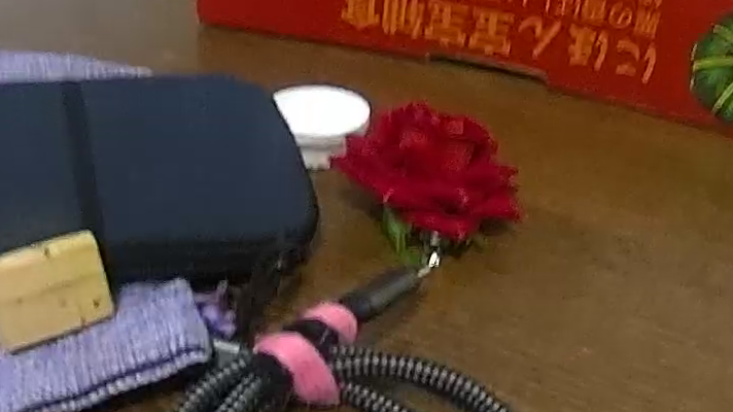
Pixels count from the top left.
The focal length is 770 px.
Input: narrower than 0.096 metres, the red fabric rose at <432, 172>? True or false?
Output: true
